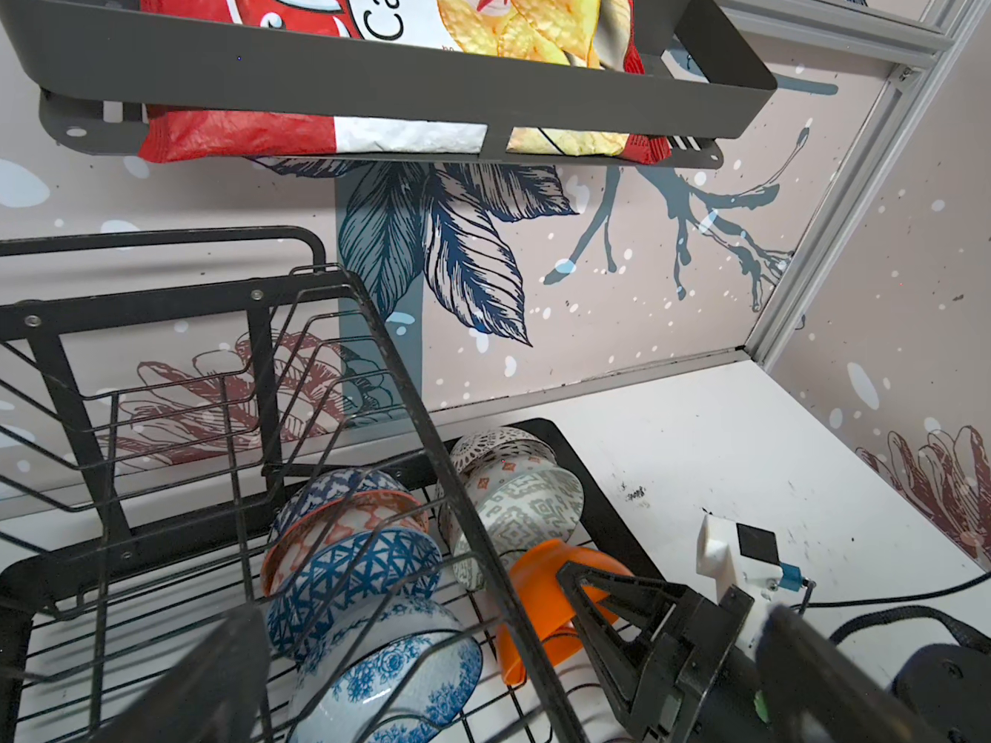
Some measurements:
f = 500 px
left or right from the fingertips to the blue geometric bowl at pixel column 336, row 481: left
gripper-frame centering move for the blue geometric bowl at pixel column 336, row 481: left: 4.6 inches, then down: 5.8 inches
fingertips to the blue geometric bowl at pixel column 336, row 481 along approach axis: 8.2 inches
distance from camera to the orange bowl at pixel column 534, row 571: 13.6 inches
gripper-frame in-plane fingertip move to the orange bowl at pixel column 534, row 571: right: 0.8 inches, then down: 7.8 inches
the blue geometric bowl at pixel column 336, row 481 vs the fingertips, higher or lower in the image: higher
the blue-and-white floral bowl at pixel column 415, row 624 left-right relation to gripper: left
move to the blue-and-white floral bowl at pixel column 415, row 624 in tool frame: left: 2.0 inches, then down: 6.7 inches, then forward: 4.9 inches
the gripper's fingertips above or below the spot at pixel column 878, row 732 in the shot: above
